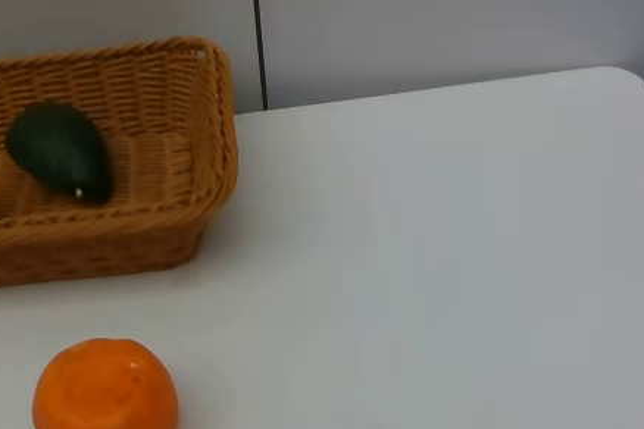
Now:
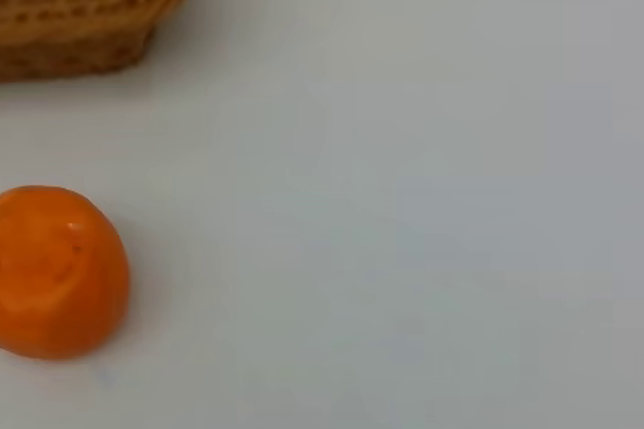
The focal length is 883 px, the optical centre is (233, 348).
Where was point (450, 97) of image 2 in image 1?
[449, 278]
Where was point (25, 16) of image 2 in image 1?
[103, 215]
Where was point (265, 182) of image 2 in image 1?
[294, 344]
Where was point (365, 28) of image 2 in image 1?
[375, 232]
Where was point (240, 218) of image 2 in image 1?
[273, 371]
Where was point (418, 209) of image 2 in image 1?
[426, 361]
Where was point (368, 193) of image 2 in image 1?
[382, 350]
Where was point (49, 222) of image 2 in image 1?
[114, 360]
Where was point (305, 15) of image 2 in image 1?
[325, 224]
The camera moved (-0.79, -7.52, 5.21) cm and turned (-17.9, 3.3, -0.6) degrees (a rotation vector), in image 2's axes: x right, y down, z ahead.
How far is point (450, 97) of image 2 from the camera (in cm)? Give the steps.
Match in image 1: (449, 278)
Lens distortion: small
With the camera's turn undone = (449, 278) rotated by (17.9, -3.3, 0.6) degrees = (412, -11)
Disparity in y = -11 − 97 = -108 px
Pixels from centre = -11 − 348 = -359 px
Depth = (focal length × move down − pixels from centre × move ahead) ÷ disparity = (883 × (-7.52) − (-359) × 5.21) ÷ (-108) = (-6640.16 − (-1870.39)) ÷ (-108) = -4769.77 ÷ (-108) = 44.2 cm
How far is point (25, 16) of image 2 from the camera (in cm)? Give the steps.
Match in image 1: (103, 215)
Lens distortion: small
With the camera's turn undone = (103, 215) rotated by (17.9, -3.3, 0.6) degrees = (37, -97)
Disparity in y = -97 − 16 = -113 px
Pixels from centre = -97 − 348 = -445 px
Depth = (focal length × move down − pixels from centre × move ahead) ÷ disparity = (883 × (-7.52) − (-445) × 5.21) ÷ (-113) = (-6640.16 − (-2318.45)) ÷ (-113) = -4321.71 ÷ (-113) = 38.2 cm
